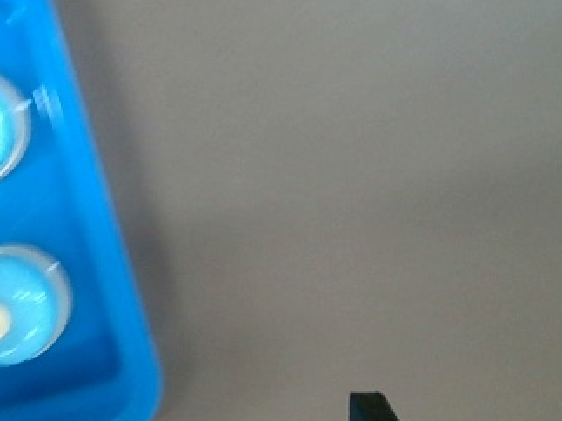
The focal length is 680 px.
* **measured depth of point x=143, y=402:** 34.8 cm
* **depth to point x=420, y=39:** 35.8 cm
* **point x=559, y=162 to point x=308, y=120 straight line:** 13.4 cm
* **point x=65, y=411 distance from lens:** 37.1 cm
* **depth of point x=479, y=157:** 37.1 cm
* **distance from camera to point x=559, y=162:** 37.4 cm
* **point x=308, y=120 observed depth:** 36.2 cm
* **camera range to point x=183, y=153:** 36.0 cm
